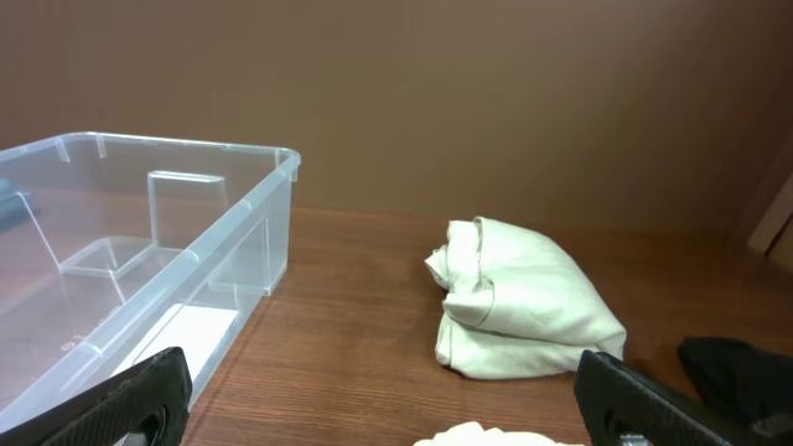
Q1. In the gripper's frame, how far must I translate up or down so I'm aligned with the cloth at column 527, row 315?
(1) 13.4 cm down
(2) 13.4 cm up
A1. 1

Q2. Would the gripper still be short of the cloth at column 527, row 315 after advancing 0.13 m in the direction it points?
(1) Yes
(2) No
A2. 1

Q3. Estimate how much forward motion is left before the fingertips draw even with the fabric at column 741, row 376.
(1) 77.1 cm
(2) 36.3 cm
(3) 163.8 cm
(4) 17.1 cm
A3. 4

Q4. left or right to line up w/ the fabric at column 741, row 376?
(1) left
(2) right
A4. 2

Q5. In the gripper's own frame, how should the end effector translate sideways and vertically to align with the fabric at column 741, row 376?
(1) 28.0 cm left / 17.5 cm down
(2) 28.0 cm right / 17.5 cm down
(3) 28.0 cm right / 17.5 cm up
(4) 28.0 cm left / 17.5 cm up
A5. 2

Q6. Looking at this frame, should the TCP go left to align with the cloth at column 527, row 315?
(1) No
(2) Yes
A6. 1

